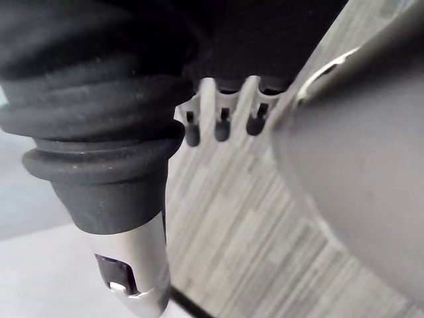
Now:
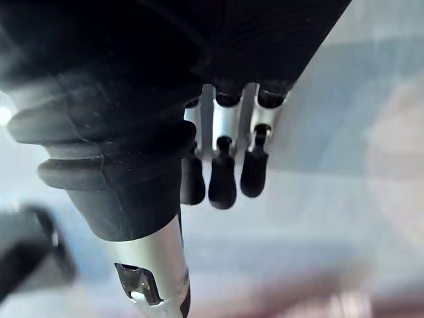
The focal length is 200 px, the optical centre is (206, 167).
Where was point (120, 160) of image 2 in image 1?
on the gripper
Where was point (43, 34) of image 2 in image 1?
on the gripper
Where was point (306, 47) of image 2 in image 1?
on the gripper
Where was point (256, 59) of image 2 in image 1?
on the gripper
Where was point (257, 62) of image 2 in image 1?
on the gripper
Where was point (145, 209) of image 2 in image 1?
on the gripper
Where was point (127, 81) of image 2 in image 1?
on the gripper
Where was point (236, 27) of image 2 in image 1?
on the gripper
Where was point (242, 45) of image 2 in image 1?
on the gripper
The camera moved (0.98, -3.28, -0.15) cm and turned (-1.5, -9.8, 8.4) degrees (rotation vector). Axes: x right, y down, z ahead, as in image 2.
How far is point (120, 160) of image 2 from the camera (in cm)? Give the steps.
In image 1: it moves with the camera, so can't triangulate
Estimated depth ≈ 5.2 cm
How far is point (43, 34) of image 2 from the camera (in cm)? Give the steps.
In image 1: it moves with the camera, so can't triangulate
Estimated depth ≈ 3.3 cm
